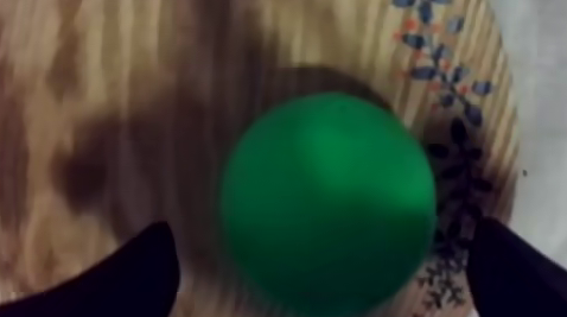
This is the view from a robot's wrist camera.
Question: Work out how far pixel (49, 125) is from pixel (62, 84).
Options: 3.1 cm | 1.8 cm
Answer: 1.8 cm

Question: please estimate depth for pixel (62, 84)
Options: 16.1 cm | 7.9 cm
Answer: 16.1 cm

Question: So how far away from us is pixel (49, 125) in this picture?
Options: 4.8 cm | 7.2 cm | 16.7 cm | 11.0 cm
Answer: 16.7 cm

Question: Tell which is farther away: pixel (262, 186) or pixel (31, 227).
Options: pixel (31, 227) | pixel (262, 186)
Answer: pixel (31, 227)

